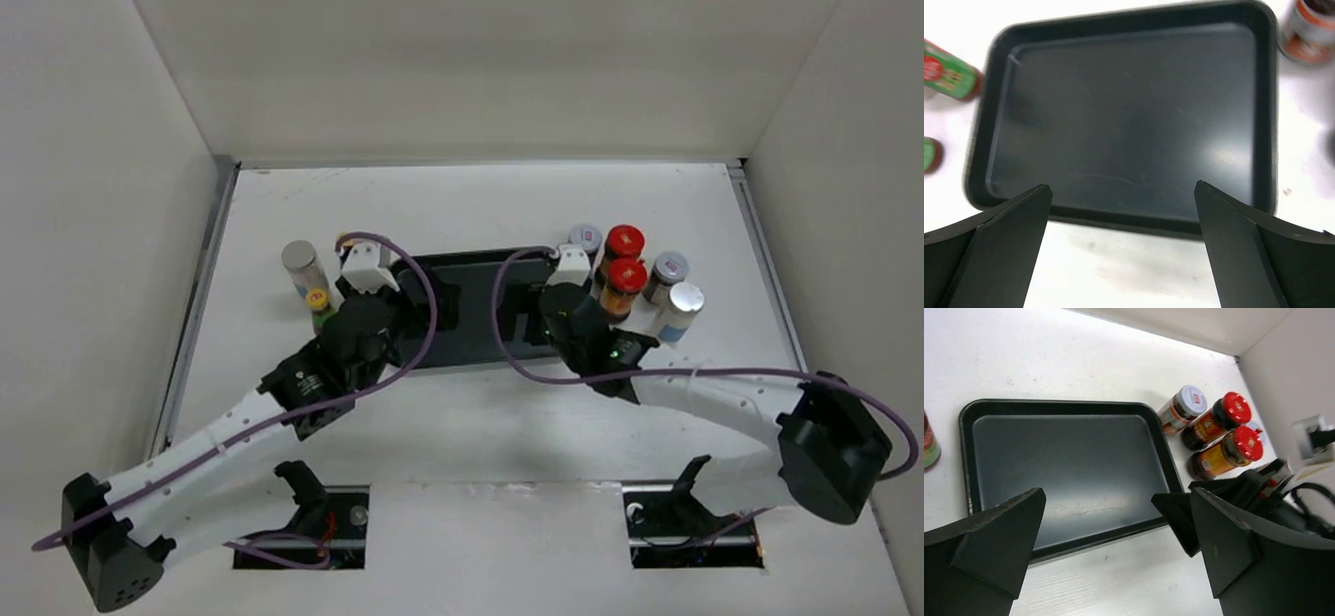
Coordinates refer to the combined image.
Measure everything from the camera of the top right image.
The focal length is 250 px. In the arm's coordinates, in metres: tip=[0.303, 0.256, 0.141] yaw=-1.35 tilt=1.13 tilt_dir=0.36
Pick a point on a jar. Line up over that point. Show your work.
Jar: pixel (1309, 29)
Where the gripper would land: (1159, 200)
Error right in the picture ≈ 0.139 m
Error up in the picture ≈ 0.129 m
Picture right, in the arm's axes = (cos(yaw), sin(yaw)) = (cos(-1.35), sin(-1.35)) = (0.219, -0.976)
Picture up, in the arm's axes = (-sin(yaw), cos(yaw)) = (0.976, 0.219)
Move = error right × picture right + error up × picture up = 0.139 × (0.219, -0.976) + 0.129 × (0.976, 0.219) = (0.156, -0.107) m
New position = tip + move = (0.303, 0.256) + (0.156, -0.107) = (0.459, 0.149) m
Length of the move = √(0.156² + (-0.107)²) = 0.189 m
Lined up before moving (within 0.02 m)? 0.189 ≥ 0.02, so no
